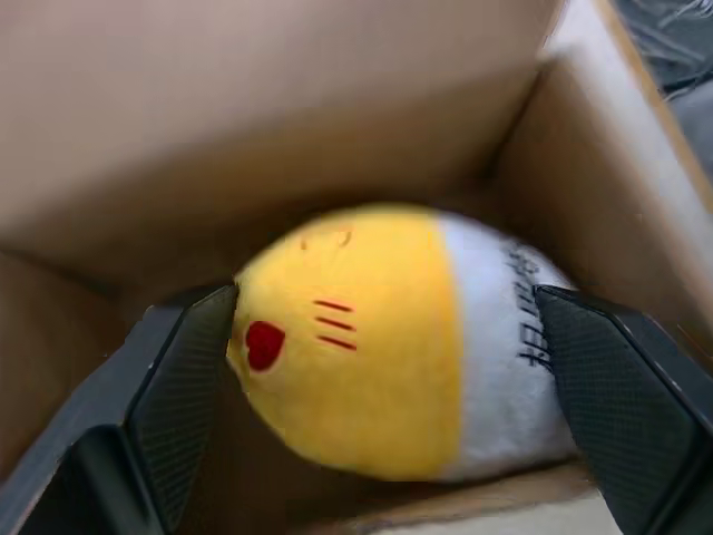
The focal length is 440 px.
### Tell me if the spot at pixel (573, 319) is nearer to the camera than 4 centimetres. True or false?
false

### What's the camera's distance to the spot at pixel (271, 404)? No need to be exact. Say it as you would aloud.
ten centimetres

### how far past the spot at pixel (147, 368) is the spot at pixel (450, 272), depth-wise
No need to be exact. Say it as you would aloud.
three centimetres

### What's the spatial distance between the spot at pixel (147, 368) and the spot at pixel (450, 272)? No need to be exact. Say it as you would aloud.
six centimetres

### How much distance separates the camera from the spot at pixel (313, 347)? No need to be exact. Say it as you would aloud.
nine centimetres

